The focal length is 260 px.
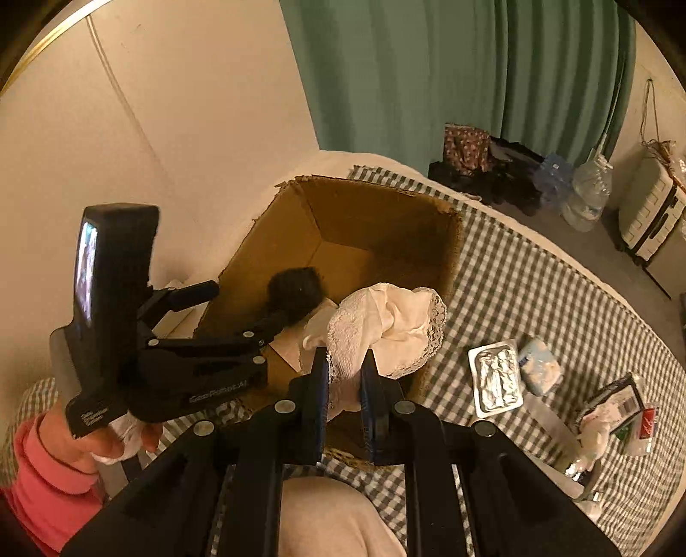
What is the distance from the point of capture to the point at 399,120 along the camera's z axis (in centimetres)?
76.1

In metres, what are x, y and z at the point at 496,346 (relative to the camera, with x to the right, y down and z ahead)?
(0.202, 0.078, 0.299)

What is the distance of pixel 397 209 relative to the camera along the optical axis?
297mm

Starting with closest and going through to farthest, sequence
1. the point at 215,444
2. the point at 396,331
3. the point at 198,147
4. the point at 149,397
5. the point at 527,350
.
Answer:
the point at 215,444, the point at 149,397, the point at 396,331, the point at 527,350, the point at 198,147

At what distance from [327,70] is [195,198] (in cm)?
47.0

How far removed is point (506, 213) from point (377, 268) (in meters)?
1.118

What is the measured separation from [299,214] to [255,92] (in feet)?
0.891

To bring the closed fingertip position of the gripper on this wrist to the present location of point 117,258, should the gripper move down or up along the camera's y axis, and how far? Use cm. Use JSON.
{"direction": "up", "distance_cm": 4.8}

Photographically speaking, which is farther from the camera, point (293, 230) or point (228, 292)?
point (293, 230)

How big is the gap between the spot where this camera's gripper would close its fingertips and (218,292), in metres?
0.165

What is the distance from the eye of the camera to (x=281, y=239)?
0.341m

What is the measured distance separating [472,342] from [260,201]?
462mm

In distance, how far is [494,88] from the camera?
44.23 inches

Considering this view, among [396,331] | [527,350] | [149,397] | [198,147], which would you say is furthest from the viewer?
[198,147]

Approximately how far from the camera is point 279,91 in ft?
1.306

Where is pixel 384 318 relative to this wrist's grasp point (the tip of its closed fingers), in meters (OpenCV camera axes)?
(0.020, -0.021, 0.002)

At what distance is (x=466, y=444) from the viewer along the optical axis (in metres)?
0.062

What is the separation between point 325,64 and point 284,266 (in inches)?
21.90

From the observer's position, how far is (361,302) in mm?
129

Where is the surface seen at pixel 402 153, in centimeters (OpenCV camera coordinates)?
(22.7, -50.2, 88.7)

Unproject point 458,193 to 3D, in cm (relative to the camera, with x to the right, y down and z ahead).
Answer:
(20.9, -16.8, 42.4)

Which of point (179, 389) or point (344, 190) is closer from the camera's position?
point (179, 389)

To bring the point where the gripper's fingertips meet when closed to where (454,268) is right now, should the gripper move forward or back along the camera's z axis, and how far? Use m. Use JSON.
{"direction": "forward", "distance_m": 0.094}

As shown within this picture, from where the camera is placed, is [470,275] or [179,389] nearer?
[179,389]

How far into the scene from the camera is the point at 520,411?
0.831 feet

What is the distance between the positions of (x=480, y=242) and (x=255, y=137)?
0.445 m

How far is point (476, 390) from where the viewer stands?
0.281 m
